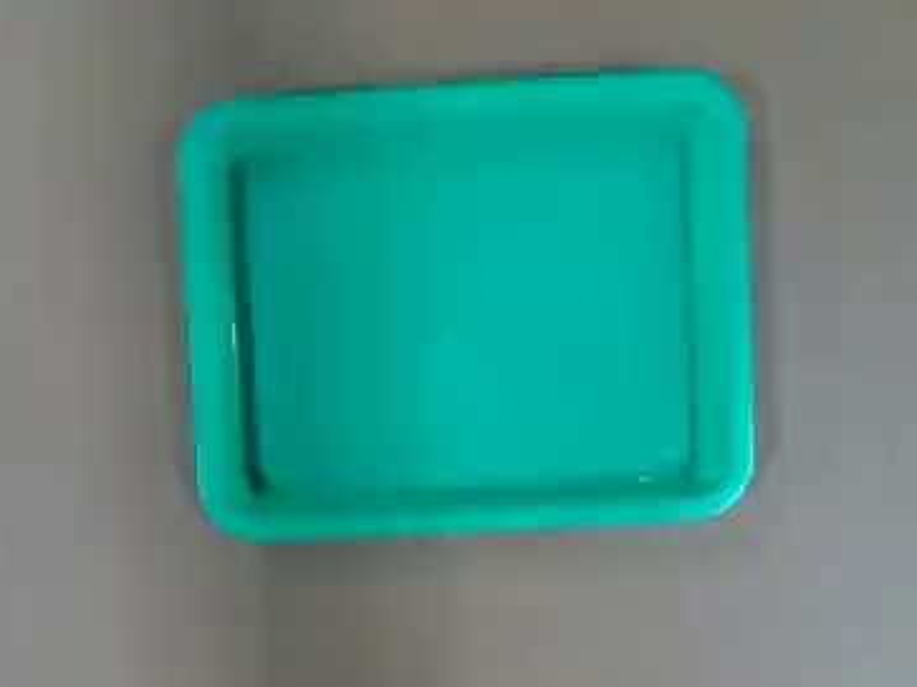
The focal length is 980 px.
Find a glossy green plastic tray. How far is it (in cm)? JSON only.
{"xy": [471, 294], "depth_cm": 60.7}
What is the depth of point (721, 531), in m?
0.61
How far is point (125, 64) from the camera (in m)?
0.61
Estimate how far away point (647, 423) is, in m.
0.61
